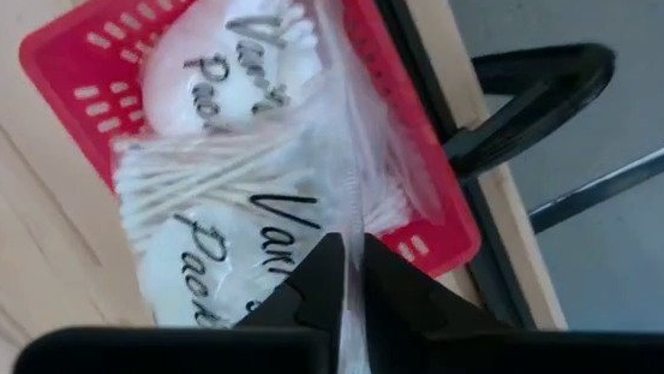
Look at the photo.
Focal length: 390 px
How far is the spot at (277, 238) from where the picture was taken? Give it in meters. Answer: ~0.127 m
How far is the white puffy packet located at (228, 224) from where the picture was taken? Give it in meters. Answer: ~0.125 m
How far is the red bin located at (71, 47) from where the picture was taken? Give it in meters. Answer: ~0.132 m
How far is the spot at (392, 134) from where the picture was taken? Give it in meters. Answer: ~0.153 m
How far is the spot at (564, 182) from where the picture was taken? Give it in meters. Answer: ~1.189 m
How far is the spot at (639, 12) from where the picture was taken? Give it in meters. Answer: ~1.065 m
